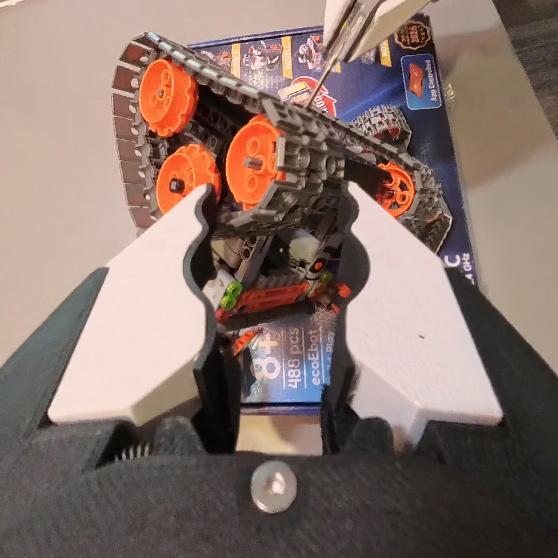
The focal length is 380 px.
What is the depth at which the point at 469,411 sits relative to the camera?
0.066 meters

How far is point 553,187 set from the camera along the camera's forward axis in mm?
323

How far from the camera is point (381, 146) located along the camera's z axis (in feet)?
0.721

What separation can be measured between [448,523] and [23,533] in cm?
5.1

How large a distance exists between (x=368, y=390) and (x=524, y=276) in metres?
0.310

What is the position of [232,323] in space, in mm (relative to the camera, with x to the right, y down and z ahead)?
(-24, 20, 199)

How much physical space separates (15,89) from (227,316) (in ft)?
1.455

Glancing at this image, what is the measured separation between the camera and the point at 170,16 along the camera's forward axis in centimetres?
40.5

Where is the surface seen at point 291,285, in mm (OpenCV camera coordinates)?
(7, 1, 221)

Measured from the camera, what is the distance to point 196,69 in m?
0.134

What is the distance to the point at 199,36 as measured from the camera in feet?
1.298

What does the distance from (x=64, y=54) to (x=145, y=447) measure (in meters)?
0.517

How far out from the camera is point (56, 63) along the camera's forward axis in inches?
16.43

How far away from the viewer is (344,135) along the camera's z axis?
9.18 inches

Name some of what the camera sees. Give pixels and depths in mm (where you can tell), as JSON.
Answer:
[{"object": "blue cardboard box", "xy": [431, 126], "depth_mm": 287}, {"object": "brick-built tracked vehicle", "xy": [168, 97], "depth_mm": 168}, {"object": "small screwdriver", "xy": [319, 87]}]
